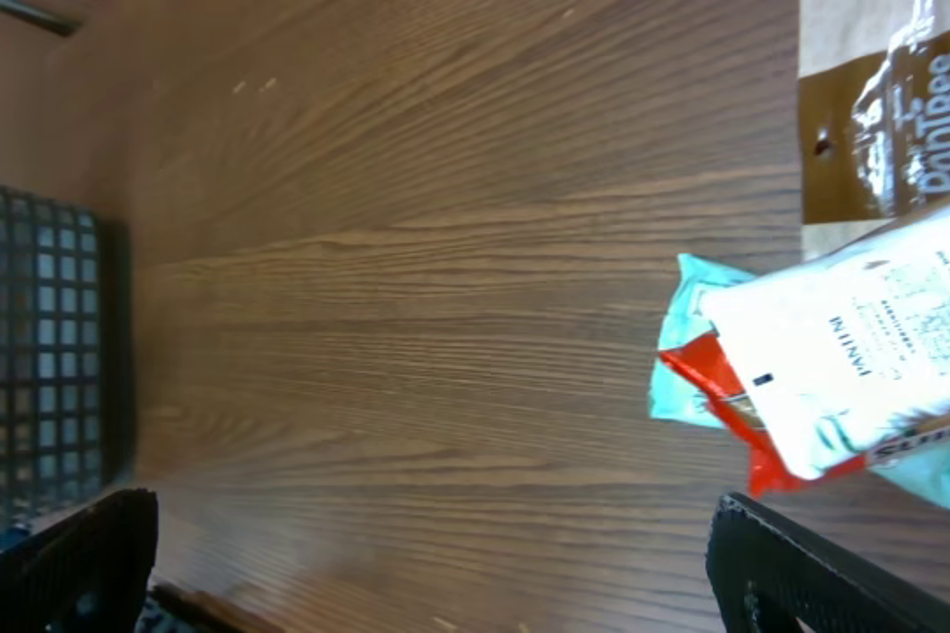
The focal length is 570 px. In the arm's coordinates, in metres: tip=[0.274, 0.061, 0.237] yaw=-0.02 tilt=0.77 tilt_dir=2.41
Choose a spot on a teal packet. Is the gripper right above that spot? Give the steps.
Teal packet: pixel (933, 473)
Going straight down, the gripper lands at: (705, 405)
Offset right in the image ≈ 0.082 m
Offset up in the image ≈ -0.022 m
Image right, in the arm's axes = (cos(yaw), sin(yaw)) = (cos(-0.02), sin(-0.02)) = (1.000, -0.020)
Image up, in the arm's axes = (-sin(yaw), cos(yaw)) = (0.020, 1.000)
Move = offset right * image right + offset up * image up = 0.082 * (1.000, -0.020) + (-0.022) * (0.020, 1.000) = (0.082, -0.024) m
Goal = tip + move = (0.274, 0.061) + (0.082, -0.024) = (0.356, 0.037) m
Distance to move = sqrt(0.082^2 + (-0.024)^2) = 0.085 m
Lined up (within 0.02 m)? 0.085 >= 0.02, so no
